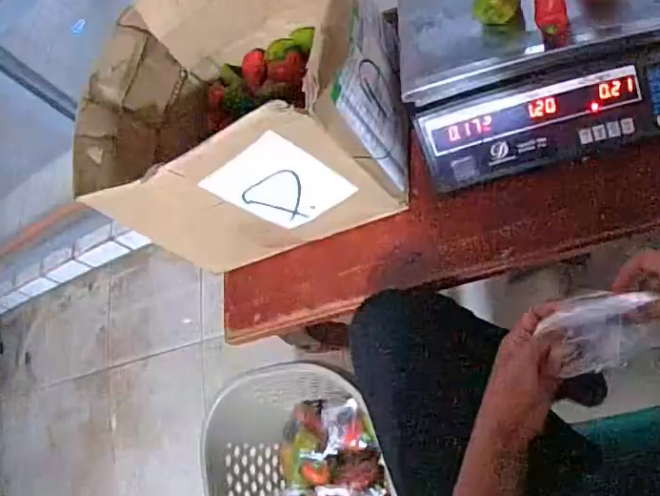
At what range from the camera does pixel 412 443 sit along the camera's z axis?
57.5 centimetres

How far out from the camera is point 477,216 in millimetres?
667

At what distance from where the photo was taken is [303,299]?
0.773 metres

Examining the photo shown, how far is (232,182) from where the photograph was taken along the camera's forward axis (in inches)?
23.39

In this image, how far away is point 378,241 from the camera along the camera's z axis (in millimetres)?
733

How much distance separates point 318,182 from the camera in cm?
63.2

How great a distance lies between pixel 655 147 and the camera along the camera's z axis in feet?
1.830

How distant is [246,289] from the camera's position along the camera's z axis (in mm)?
812

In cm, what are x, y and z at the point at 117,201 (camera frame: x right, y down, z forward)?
(-24.1, -5.0, 61.7)

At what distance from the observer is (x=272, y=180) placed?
0.619 m
